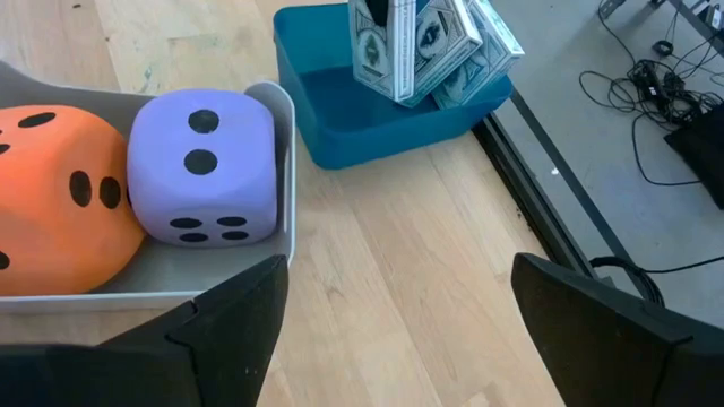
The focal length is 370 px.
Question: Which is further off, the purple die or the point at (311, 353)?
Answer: point at (311, 353)

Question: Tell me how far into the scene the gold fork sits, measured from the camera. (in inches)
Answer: Gold fork not found.

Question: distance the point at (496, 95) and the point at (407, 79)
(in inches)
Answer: 3.8

